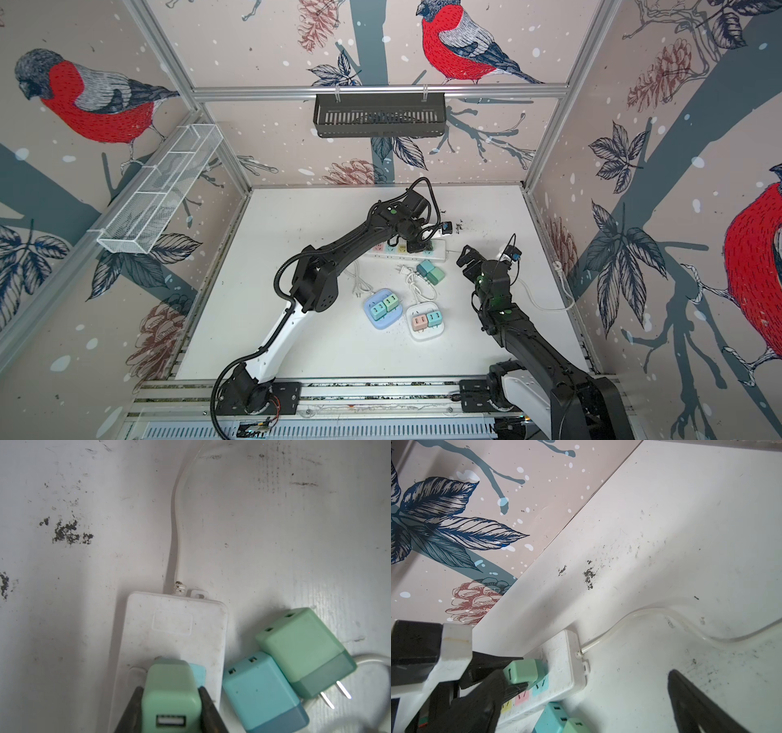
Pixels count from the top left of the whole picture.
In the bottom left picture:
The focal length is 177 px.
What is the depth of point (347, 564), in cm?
14.3
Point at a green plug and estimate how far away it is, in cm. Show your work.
Position in the image: (170, 711)
Edge pixels: (141, 706), (202, 706)
Size in pixels = 202 − 141 = 61 px
Actual size ≈ 2.5 cm
Distance from the camera = focal length × actual size ÷ size in pixels = 177 × 2.5 ÷ 61 = 7.3 cm
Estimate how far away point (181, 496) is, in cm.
17.2
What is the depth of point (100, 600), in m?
0.174
